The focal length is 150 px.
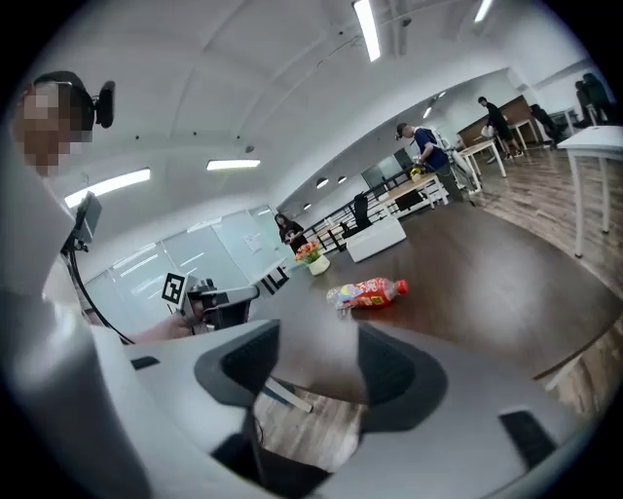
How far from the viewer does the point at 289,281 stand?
1126 mm

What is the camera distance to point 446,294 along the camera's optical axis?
25.1cm

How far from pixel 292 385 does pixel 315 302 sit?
34.0cm

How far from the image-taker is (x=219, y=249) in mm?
2890

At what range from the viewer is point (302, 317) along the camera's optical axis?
1.734ft

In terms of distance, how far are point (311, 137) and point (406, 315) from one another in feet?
14.374

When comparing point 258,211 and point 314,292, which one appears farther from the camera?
point 258,211

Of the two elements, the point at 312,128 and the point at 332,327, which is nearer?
the point at 332,327

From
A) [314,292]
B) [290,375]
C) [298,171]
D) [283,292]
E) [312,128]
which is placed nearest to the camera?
[290,375]

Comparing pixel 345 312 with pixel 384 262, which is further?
pixel 384 262

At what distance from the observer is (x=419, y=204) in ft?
10.182

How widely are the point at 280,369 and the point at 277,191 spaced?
481.4 centimetres

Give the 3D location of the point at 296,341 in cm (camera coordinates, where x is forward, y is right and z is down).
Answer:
(40.9, -5.5, 27.9)

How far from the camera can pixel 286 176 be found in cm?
412.0

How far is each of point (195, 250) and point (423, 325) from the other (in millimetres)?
3446

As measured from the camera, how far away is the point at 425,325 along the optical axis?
229 millimetres

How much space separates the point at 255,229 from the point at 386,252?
380.9 centimetres

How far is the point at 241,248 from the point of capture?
130.87 inches

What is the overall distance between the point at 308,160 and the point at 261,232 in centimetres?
238.5

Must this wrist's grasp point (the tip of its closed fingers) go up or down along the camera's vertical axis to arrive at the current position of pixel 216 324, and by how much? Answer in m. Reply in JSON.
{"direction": "down", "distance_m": 0.080}

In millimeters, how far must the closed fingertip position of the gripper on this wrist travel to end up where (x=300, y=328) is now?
417

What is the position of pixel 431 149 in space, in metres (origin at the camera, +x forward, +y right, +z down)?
(1.479, 1.627, -1.403)

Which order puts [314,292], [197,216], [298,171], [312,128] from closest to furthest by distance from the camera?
[314,292], [197,216], [312,128], [298,171]

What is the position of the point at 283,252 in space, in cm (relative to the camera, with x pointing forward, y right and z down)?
(429.5, -90.8, 6.8)

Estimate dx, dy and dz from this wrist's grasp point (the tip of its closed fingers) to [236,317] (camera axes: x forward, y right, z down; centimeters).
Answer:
(14.2, -14.3, 7.4)

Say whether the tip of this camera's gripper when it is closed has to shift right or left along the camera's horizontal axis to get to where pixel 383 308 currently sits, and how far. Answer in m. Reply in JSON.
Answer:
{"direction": "right", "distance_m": 0.184}

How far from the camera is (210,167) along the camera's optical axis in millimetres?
2050
